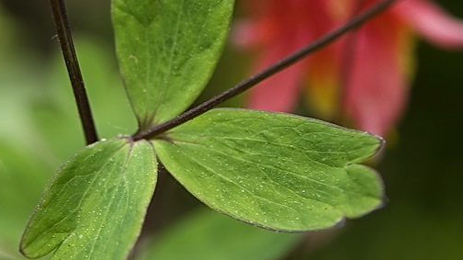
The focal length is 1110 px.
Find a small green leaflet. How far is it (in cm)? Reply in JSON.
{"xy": [275, 167], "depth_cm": 11.4}
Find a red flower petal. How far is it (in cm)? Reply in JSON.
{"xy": [434, 20], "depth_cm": 16.0}
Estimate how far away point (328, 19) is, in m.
0.155
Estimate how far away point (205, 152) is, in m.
0.116
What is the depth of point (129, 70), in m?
0.119
